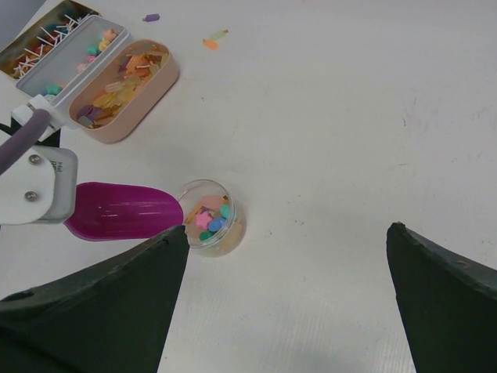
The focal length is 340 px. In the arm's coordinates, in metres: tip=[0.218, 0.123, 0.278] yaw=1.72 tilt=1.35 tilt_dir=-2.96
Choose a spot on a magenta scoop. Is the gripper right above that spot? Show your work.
Magenta scoop: at (120, 211)
Where the gripper would land: (320, 309)
Gap right in the image ≈ -0.197 m
Gap up in the image ≈ 0.085 m
Image right, in the arm's axes = (cos(yaw), sin(yaw)) = (cos(1.72), sin(1.72)) = (-0.149, 0.989)
Image up, in the arm's axes = (-sin(yaw), cos(yaw)) = (-0.989, -0.149)
Move = gap right × image right + gap up × image up = -0.197 × (-0.149, 0.989) + 0.085 × (-0.989, -0.149) = (-0.055, -0.207) m
Target = tip + move = (0.218, 0.123) + (-0.055, -0.207) = (0.163, -0.084) m
Distance to move = √((-0.055)² + (-0.207)²) = 0.214 m
Lined up (within 0.02 m)? 0.214 ≥ 0.02, so no
